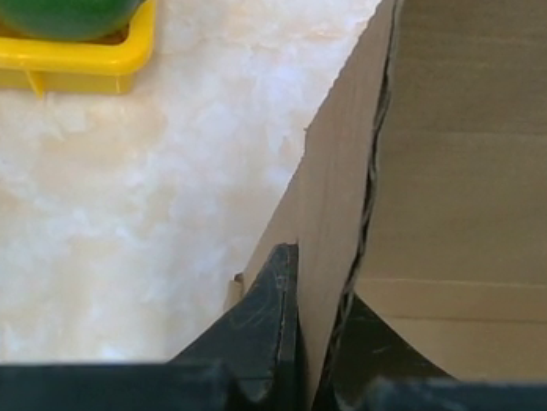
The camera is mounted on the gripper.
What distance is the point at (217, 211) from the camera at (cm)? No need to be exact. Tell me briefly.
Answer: In this image, the depth of the point at (217, 211) is roughly 36 cm.
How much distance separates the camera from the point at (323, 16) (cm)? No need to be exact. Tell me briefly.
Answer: The estimated depth of the point at (323, 16) from the camera is 41 cm.
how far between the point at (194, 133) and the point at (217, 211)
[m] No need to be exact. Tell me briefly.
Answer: A string stretched from the point at (194, 133) to the point at (217, 211) would measure 0.05 m.
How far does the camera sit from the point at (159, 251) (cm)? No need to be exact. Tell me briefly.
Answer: The distance between the lens and the point at (159, 251) is 34 cm.
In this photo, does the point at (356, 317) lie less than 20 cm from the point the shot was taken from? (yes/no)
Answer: yes
